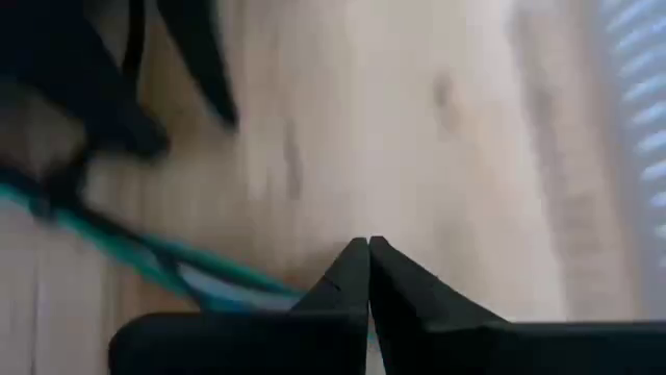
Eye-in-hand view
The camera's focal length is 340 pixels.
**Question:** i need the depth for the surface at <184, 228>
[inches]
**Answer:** 4 in

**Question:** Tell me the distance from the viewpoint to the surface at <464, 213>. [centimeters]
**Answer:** 14 cm

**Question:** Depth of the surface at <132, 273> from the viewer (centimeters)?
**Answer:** 10 cm

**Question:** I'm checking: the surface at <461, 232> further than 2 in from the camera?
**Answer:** yes

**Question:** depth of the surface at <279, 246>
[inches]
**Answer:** 4 in

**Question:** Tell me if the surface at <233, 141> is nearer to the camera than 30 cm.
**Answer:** yes

